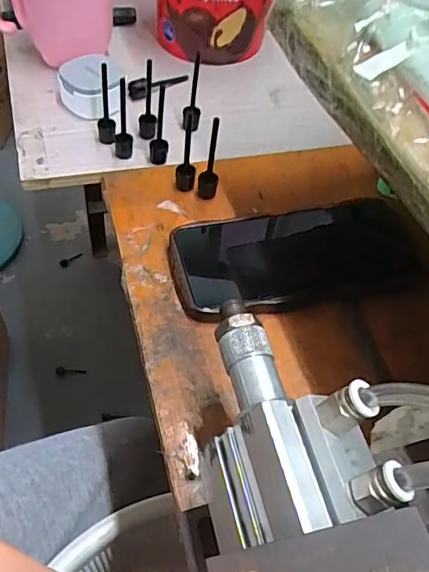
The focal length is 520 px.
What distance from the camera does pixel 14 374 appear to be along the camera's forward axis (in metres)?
1.088

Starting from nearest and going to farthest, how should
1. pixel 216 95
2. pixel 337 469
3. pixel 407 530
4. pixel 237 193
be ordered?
pixel 407 530 < pixel 337 469 < pixel 237 193 < pixel 216 95

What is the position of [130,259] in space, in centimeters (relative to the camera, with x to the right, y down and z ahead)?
(-6.0, -1.8, 36.6)

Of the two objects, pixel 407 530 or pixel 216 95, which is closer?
pixel 407 530

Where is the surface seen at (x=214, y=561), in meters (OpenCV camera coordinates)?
(0.000, 0.092, 0.166)

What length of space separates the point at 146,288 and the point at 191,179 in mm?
104

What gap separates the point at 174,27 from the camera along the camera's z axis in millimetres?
523

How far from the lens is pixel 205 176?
16.03 inches

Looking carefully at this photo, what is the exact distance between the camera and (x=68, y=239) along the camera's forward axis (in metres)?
1.332

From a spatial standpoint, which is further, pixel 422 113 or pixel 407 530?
pixel 422 113

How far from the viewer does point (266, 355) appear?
245 millimetres

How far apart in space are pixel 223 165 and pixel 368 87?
6.87 inches

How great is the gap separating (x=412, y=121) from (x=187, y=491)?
0.209 m

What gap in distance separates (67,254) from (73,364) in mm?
321

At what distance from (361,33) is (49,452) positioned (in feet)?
1.266

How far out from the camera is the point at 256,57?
54.9cm

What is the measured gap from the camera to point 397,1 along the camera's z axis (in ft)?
0.957

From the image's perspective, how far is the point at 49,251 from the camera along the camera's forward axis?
1.296 m

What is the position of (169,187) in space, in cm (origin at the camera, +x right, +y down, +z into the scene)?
(-3.7, -7.5, 41.5)

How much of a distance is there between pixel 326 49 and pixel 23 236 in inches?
45.38

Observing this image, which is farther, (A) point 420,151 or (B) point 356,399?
(A) point 420,151

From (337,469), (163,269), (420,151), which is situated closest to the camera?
(337,469)

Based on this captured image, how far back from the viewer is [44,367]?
110.2cm
